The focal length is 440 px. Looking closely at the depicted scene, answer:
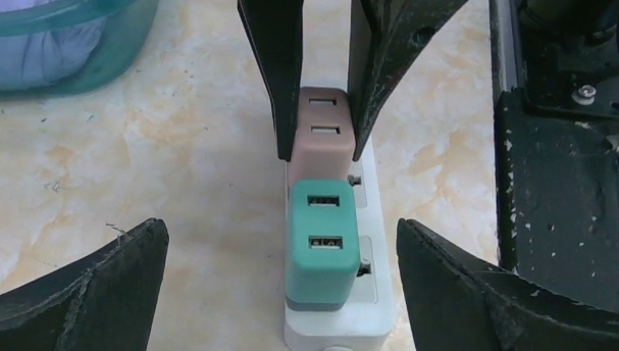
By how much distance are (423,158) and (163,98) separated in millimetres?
185

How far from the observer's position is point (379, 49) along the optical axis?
0.532 feet

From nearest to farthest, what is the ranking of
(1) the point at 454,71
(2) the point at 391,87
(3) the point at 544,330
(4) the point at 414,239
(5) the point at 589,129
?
(3) the point at 544,330, (4) the point at 414,239, (2) the point at 391,87, (5) the point at 589,129, (1) the point at 454,71

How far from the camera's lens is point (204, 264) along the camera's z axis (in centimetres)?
23.9

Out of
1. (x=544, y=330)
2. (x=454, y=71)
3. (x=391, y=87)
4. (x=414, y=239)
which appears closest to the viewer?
(x=544, y=330)

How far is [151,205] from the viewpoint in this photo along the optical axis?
0.852 ft

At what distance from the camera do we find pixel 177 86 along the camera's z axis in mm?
319

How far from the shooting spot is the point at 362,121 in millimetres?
191

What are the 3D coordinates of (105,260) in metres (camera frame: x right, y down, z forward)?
(-0.048, 0.020, 0.101)

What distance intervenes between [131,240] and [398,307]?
15.3cm

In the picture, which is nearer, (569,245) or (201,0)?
(569,245)

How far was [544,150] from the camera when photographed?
28.5 centimetres

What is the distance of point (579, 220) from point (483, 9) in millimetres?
201

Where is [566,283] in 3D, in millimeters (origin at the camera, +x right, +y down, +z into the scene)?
(132, 55, 235)

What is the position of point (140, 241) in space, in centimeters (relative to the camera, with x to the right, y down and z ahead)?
(-4.7, 1.8, 12.0)

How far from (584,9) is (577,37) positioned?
21 mm

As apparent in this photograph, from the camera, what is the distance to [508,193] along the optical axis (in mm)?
268

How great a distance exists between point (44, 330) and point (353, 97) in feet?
0.51

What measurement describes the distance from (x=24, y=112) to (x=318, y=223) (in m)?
0.26

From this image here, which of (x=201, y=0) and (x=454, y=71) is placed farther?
(x=201, y=0)

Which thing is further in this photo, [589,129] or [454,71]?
[454,71]

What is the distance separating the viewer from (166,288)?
9.08 inches

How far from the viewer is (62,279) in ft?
0.30
